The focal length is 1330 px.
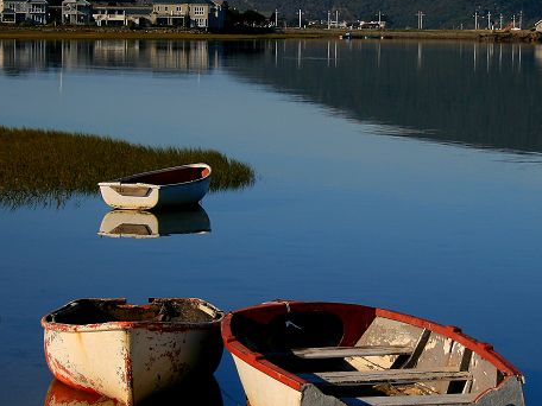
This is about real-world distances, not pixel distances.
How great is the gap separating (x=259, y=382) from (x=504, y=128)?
47975 millimetres

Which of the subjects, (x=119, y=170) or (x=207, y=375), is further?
(x=119, y=170)

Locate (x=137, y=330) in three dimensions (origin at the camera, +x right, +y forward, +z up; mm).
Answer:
(-1575, 15807, -1512)

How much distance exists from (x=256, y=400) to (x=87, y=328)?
7.88 ft

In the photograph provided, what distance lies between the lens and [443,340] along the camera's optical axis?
1591 cm

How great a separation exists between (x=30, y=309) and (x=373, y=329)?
7.06 meters

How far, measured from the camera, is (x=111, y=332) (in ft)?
52.2

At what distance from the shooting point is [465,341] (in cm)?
1529

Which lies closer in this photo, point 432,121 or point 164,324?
point 164,324

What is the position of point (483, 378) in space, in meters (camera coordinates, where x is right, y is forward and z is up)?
(2.38, 14.76, -1.97)

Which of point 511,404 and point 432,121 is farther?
point 432,121

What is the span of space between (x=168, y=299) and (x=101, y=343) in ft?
6.70

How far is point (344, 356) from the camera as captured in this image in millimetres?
16262

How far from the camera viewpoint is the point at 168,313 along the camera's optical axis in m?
17.9

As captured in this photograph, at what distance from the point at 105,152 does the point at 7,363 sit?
24.4m

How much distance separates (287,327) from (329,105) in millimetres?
58009

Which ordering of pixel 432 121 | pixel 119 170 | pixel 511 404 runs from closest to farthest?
pixel 511 404 < pixel 119 170 < pixel 432 121

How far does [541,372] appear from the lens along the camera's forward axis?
18.0m

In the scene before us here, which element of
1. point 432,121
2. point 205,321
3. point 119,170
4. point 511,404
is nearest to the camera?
point 511,404

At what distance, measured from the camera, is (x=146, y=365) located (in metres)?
16.1

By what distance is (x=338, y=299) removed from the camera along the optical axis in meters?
22.6

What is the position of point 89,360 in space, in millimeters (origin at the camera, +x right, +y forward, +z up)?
(-2202, 16331, -1921)

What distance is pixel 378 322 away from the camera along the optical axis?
17.0m
